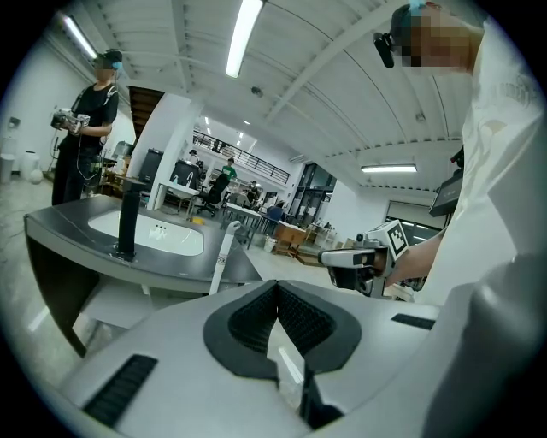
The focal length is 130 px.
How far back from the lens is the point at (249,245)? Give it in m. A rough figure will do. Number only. 2.67
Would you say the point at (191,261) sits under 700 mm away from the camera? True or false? true
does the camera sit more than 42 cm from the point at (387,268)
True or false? false
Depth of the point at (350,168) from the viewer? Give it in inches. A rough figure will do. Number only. 126
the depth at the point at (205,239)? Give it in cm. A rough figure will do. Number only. 53
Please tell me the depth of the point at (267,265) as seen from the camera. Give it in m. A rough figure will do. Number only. 2.24
